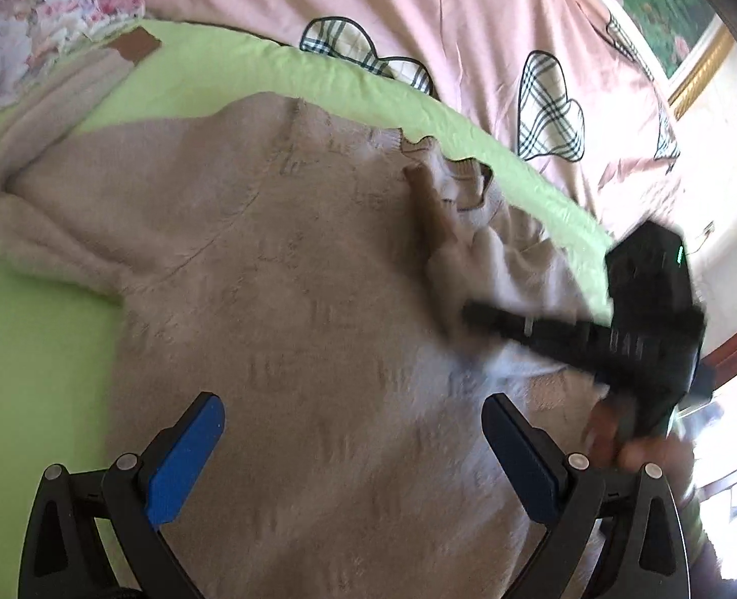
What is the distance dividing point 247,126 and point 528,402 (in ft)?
1.026

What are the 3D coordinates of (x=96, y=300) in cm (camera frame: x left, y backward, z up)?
(13.1, -11.0, 0.0)

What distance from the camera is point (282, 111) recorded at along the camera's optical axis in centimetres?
20.4

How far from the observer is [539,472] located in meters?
0.065

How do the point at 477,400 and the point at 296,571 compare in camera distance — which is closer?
the point at 296,571

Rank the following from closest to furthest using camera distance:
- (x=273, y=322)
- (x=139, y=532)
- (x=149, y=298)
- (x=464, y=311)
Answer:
(x=139, y=532) → (x=149, y=298) → (x=273, y=322) → (x=464, y=311)

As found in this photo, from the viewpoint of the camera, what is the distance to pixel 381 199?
0.787 feet

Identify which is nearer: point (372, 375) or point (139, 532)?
point (139, 532)

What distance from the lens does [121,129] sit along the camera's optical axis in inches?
5.93

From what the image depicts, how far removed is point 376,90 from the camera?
32.7cm

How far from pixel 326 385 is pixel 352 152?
193 millimetres

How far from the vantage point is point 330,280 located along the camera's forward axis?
178mm

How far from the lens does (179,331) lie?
0.397 ft

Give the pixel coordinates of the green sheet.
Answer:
(20,330)

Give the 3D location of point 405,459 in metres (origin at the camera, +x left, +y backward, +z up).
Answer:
(-0.021, -0.150, -0.084)

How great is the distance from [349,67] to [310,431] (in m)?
0.405

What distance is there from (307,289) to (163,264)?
3.11 inches

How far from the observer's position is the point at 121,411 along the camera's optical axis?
3.69 inches
